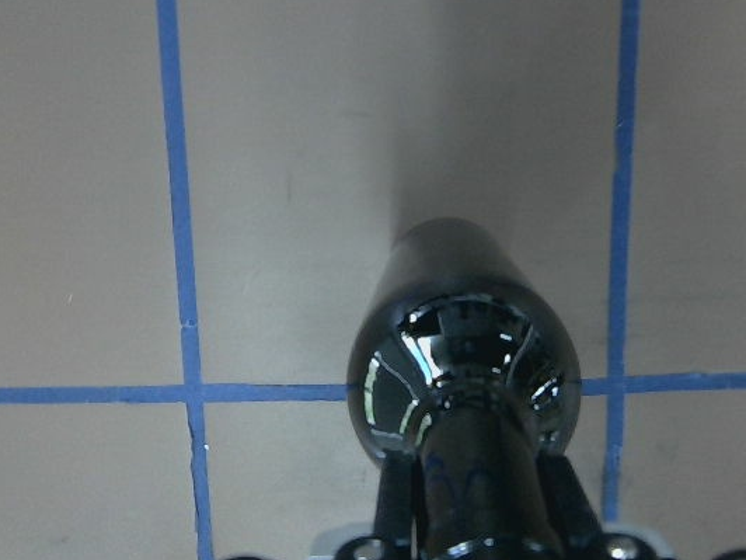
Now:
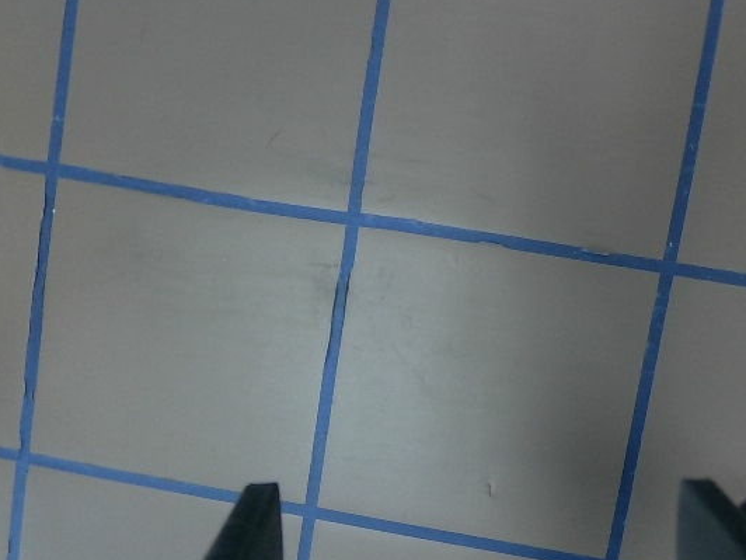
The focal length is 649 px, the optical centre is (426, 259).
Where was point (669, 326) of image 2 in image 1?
out of view
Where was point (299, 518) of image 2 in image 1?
out of view
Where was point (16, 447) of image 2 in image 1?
out of view
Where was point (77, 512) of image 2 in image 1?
out of view
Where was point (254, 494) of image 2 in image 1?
on the gripper
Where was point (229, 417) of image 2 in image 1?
out of view
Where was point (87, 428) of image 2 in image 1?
out of view
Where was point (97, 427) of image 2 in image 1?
out of view
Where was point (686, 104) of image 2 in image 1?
out of view
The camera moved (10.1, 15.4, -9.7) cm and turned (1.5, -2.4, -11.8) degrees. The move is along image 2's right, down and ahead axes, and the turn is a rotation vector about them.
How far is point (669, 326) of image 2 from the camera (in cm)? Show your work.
Same point in image 1: out of view, so can't triangulate
Estimated depth ≈ 48.9 cm
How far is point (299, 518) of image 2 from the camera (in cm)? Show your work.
Same point in image 1: out of view, so can't triangulate
Estimated depth ≈ 52.3 cm
